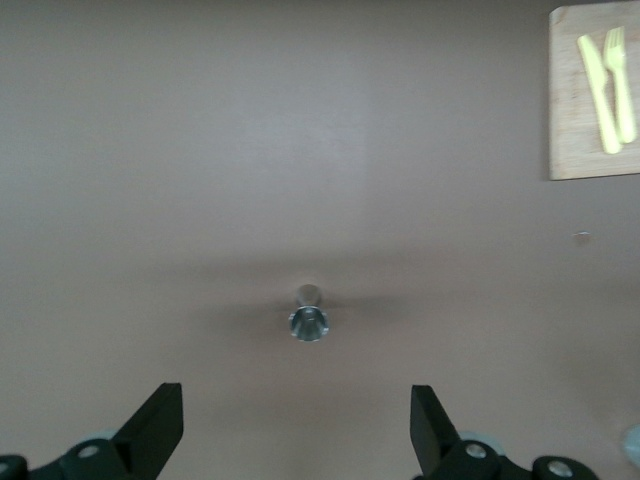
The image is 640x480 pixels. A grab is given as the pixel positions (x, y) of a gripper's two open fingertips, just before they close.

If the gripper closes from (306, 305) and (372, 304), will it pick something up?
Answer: No

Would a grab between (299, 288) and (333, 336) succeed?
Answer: Yes

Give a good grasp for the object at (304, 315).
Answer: [[283, 317], [334, 315]]

